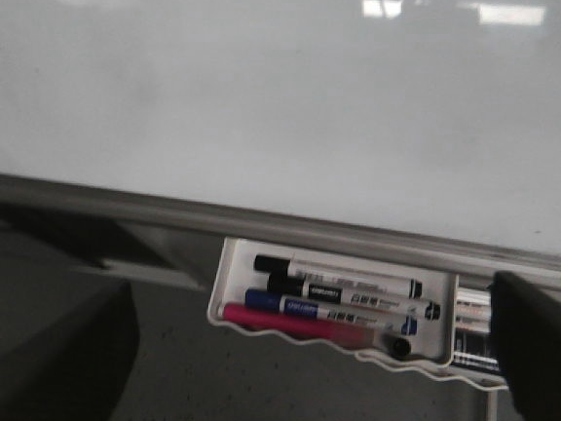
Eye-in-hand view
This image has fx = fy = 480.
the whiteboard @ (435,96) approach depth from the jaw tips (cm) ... 11.8
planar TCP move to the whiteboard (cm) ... right 5.6 / up 3.0
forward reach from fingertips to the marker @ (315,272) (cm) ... 25.4
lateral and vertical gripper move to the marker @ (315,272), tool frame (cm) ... right 0.3 / down 14.6
